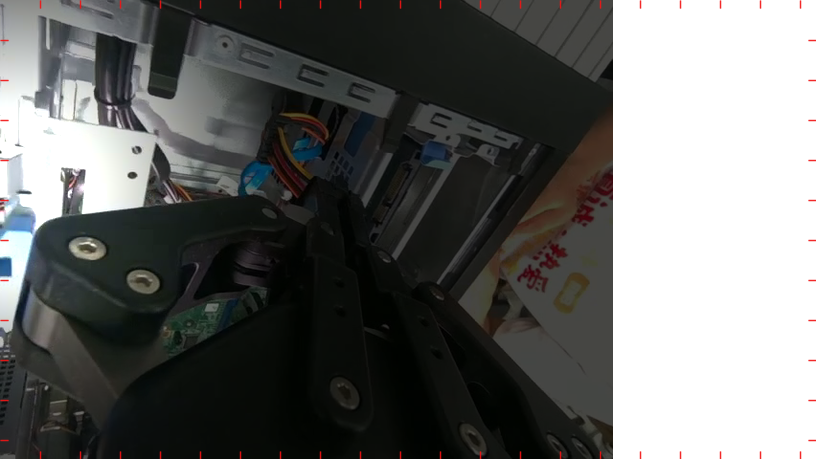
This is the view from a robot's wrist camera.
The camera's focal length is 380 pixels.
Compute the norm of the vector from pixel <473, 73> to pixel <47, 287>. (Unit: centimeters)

16.7

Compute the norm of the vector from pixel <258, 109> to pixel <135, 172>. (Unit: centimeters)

19.2

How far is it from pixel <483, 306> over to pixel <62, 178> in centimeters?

58.0

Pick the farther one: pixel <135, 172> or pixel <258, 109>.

pixel <258, 109>

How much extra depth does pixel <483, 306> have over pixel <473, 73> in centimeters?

41.1

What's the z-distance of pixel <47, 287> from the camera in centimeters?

6.5

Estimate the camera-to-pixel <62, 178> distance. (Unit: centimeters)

12.9

